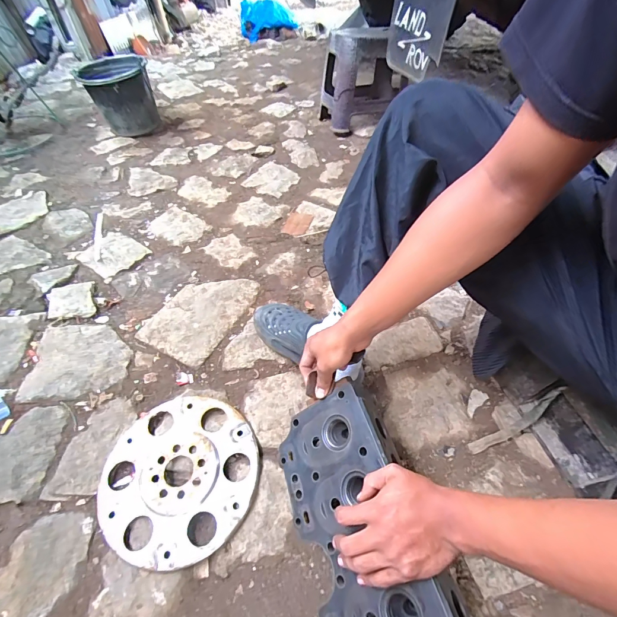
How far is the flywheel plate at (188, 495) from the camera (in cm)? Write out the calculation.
Opposite edges: (181, 395), (180, 570)
True size ≈ 30.7 cm
Size in the image = √((181 − 180)² + (570 − 395)²) = 175 px
Focal length ≈ 340 px
Depth = focal length × true size ÷ size in the image = 340 × 30.7 ÷ 175 = 59.6 cm
